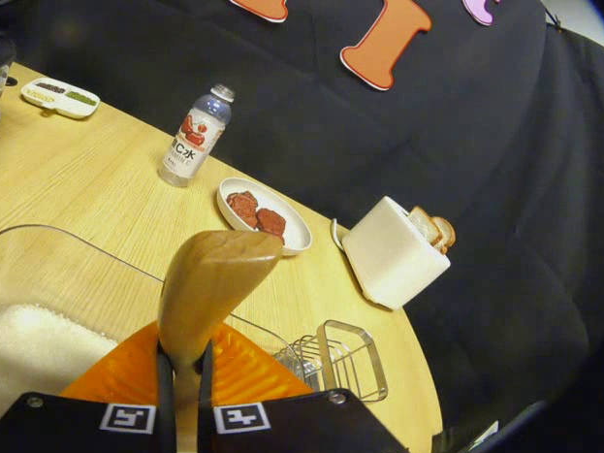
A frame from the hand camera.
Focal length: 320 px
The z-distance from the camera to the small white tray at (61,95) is 43 cm.
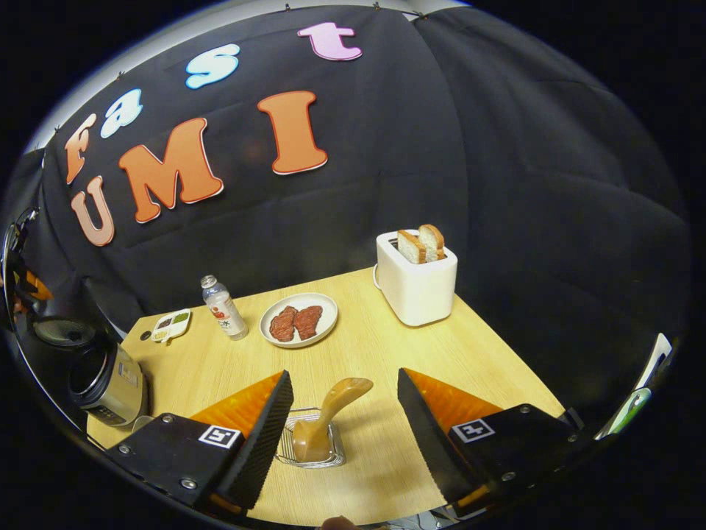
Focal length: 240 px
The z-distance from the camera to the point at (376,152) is 62 cm.
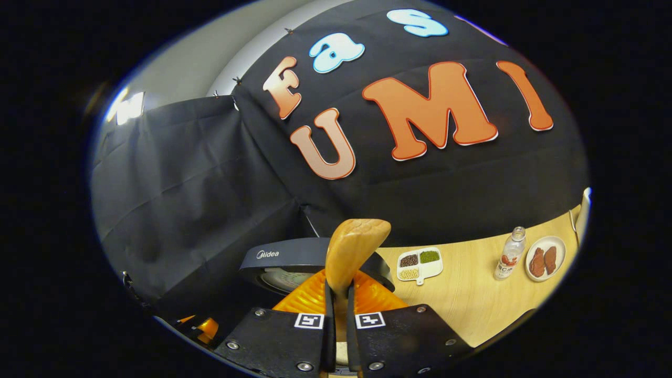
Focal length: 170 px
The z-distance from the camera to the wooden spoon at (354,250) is 9 cm.
